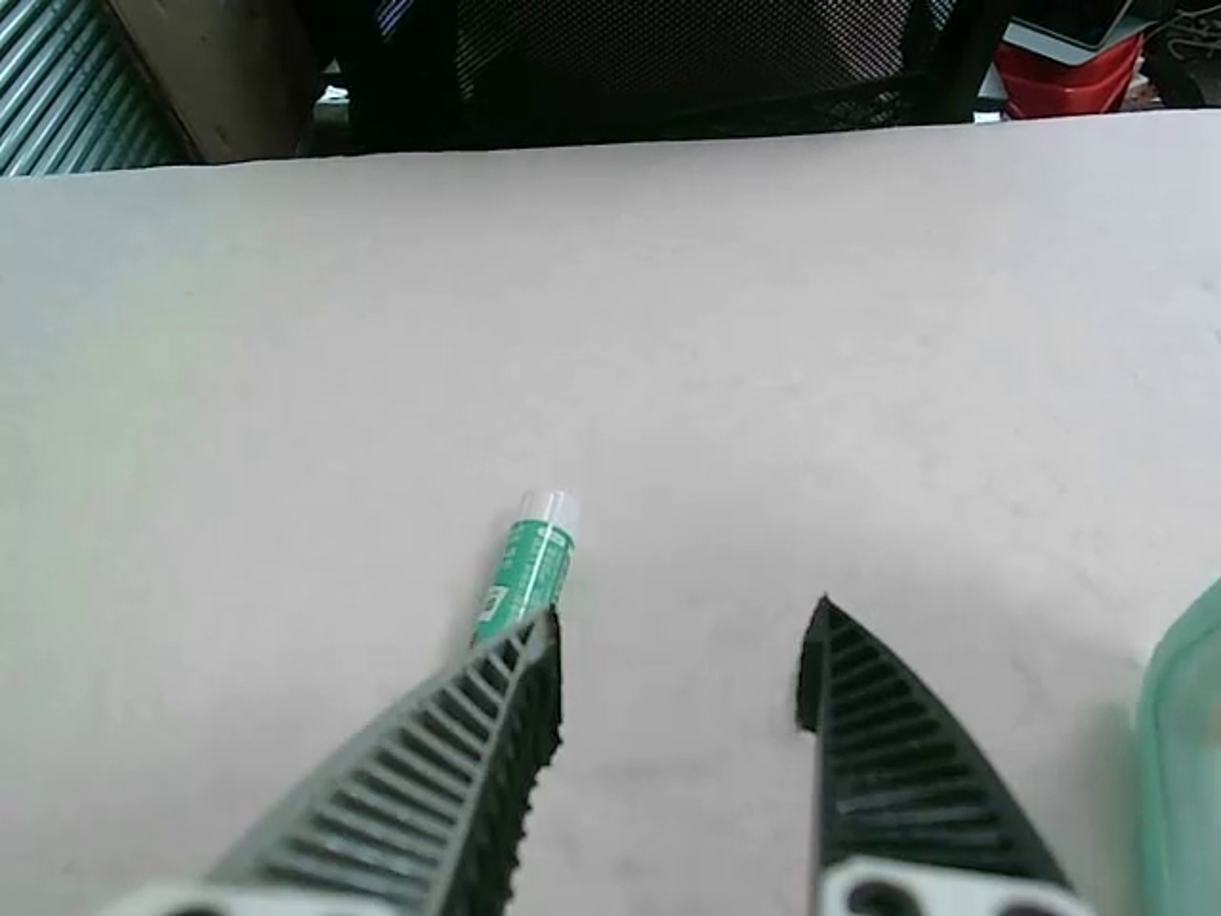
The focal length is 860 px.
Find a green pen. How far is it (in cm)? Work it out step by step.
Location: (525, 569)
Opposite edges: (498, 560), (563, 584)
Span in the image = √((563 − 498)² + (584 − 560)²) = 69 px
Real span ≈ 1.9 cm
Distance = focal length × real span ÷ span in the image = 860 × 1.9 ÷ 69 = 23.7 cm
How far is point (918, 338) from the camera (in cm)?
31.3
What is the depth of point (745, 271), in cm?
33.9
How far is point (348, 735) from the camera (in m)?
0.226
